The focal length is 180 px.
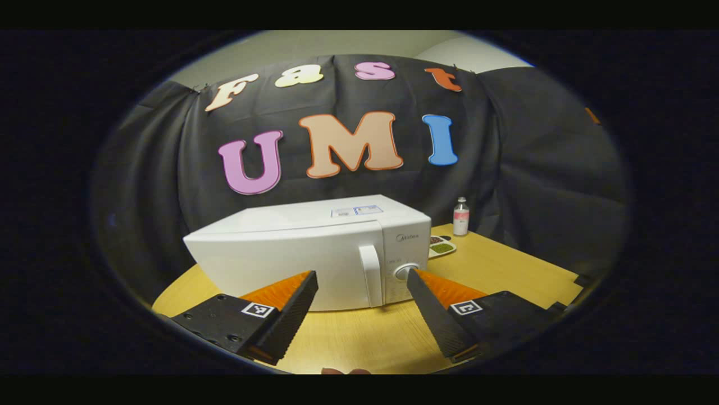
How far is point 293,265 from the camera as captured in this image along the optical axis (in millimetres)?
217

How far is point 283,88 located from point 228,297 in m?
0.762

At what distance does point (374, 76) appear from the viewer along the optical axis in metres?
0.540

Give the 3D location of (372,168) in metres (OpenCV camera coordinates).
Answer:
(0.045, -0.159, 0.644)

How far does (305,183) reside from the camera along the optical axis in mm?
626

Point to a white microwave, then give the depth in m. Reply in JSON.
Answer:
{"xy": [291, 250], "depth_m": 0.211}

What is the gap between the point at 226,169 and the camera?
0.557 meters

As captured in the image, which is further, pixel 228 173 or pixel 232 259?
pixel 228 173

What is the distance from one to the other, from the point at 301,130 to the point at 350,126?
0.180 metres

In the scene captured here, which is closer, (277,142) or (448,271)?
(448,271)

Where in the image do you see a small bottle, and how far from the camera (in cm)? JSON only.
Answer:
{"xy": [460, 216], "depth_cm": 57.3}

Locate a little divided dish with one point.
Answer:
(441,246)

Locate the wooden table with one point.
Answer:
(365, 337)

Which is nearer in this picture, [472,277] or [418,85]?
[472,277]

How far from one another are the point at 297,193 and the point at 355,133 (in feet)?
1.080

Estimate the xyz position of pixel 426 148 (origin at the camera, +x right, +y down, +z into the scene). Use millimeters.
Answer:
(265, -261, 644)

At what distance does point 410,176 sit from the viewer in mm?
670

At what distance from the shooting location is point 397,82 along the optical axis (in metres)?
0.557

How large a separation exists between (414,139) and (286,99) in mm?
531

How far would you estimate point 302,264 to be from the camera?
0.218 meters

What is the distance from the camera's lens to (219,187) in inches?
22.48
